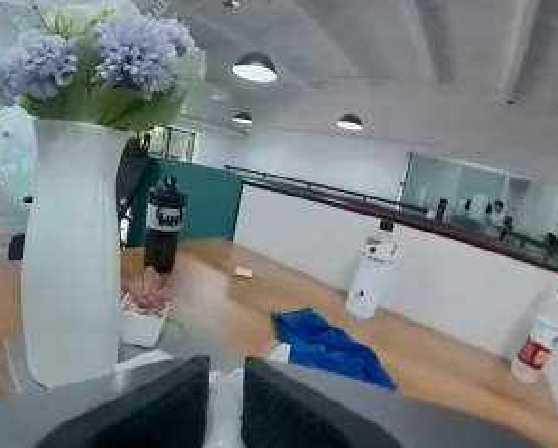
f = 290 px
Tell me the distance from the viewpoint to the spot at (344,204). In m, please. Reply in plain English.
Answer:
Looks like 0.78 m.
What is the depth value of the spot at (29,236), in m? Reply in plain English.
Answer:
Roughly 0.18 m.
How far are the small white pot near (143,325) and the spot at (48,2) from each other, in m? Reply in plain English.
Answer:
3.56 m
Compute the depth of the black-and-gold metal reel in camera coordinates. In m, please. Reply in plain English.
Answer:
I can't answer that: there isn't a black-and-gold metal reel in the photo.
